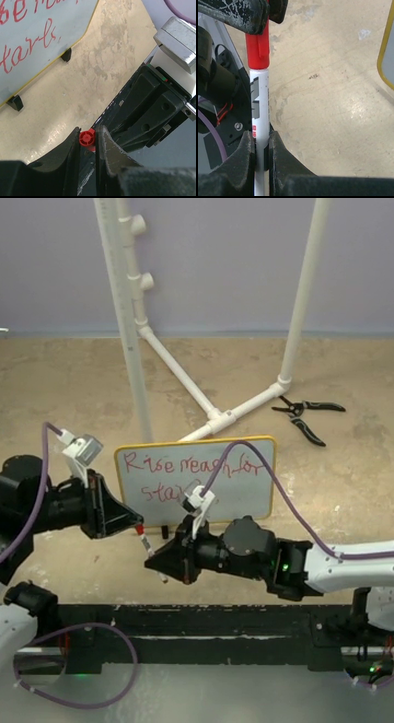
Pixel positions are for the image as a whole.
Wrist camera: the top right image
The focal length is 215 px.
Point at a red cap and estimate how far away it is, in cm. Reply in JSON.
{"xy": [257, 46], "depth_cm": 9.8}
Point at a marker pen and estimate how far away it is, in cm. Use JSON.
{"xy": [259, 105], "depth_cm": 11.2}
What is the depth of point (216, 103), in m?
0.37
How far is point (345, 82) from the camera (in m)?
0.28
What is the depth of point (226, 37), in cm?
47.1
